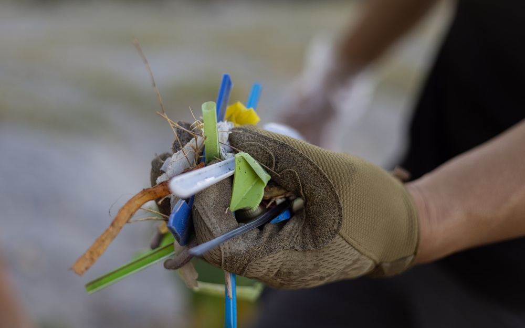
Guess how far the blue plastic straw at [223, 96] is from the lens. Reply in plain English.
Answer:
The photo places the blue plastic straw at [223, 96] at a depth of 36 centimetres.
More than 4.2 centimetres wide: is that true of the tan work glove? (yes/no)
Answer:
Yes
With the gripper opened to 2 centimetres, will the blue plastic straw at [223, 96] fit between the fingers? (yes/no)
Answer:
Yes
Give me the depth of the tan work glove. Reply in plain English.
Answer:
Along the camera's viewing axis, the tan work glove is 32 centimetres out.
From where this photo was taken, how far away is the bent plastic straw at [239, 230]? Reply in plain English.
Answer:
The distance from the camera to the bent plastic straw at [239, 230] comes out to 31 centimetres.
